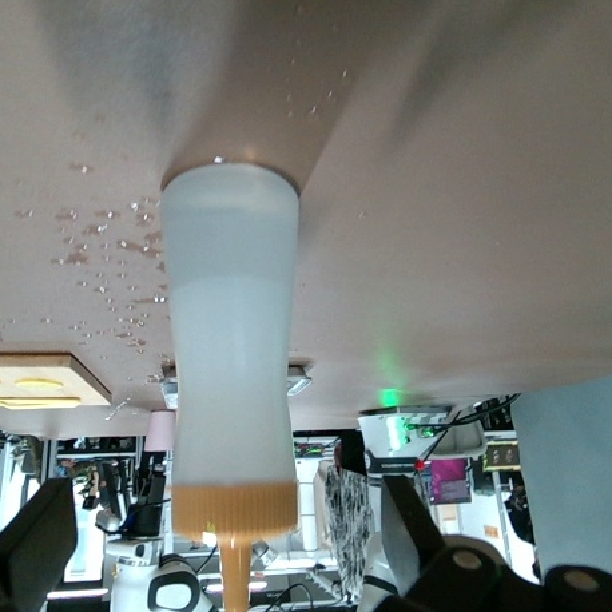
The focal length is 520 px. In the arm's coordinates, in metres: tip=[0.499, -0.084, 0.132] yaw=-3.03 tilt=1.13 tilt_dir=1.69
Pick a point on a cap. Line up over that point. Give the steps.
Cap: pixel (233, 519)
Where the gripper would land: (230, 116)
Gap right in the picture ≈ 0.000 m
Gap up in the picture ≈ -0.033 m
Picture right, in the arm's axes = (cos(yaw), sin(yaw)) = (cos(-3.03), sin(-3.03)) = (-0.994, -0.111)
Picture up, in the arm's axes = (-sin(yaw), cos(yaw)) = (0.111, -0.994)
Move = gap right × picture right + gap up × picture up = 0.000 × (-0.994, -0.111) + (-0.033) × (0.111, -0.994) = (-0.004, 0.033) m
Goal = tip + move = (0.499, -0.084) + (-0.004, 0.033) = (0.495, -0.051) m
Length of the move = √((-0.004)² + 0.033²) = 0.033 m
Lined up to begin with (within 0.02 m)? 0.033 ≥ 0.02, so no
